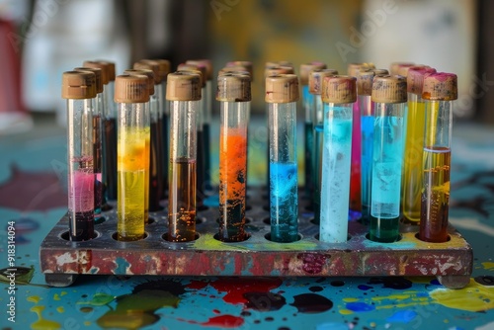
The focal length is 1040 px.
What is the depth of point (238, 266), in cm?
62.5
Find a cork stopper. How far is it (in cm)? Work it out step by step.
Location: (389, 89)
Edge pixels: (372, 90), (405, 89)
Size in pixels = √((405 − 372)² + (90 − 89)²) = 33 px
True size ≈ 2.0 cm
Depth = focal length × true size / size in pixels = 1040 × 2.0 / 33 = 63.0 cm
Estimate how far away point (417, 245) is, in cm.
63.4
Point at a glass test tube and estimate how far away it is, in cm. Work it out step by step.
Location: (437, 155)
Edge pixels: (435, 242), (441, 72)
Size in pixels = √((441 − 435)² + (242 − 72)²) = 170 px
True size ≈ 10.4 cm
Depth = focal length × true size / size in pixels = 1040 × 10.4 / 170 = 63.6 cm
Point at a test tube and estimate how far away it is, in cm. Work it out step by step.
Location: (182, 154)
Edge pixels: (180, 241), (184, 71)
Size in pixels = √((184 − 180)² + (241 − 71)²) = 170 px
True size ≈ 10.3 cm
Depth = focal length × true size / size in pixels = 1040 × 10.3 / 170 = 63.0 cm
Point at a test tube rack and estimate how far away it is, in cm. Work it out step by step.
Location: (253, 252)
Edge pixels: (40, 249), (472, 255)
Size in pixels = √((472 − 40)² + (255 − 249)²) = 432 px
True size ≈ 26.1 cm
Depth = focal length × true size / size in pixels = 1040 × 26.1 / 432 = 62.8 cm
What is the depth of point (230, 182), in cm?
63.6
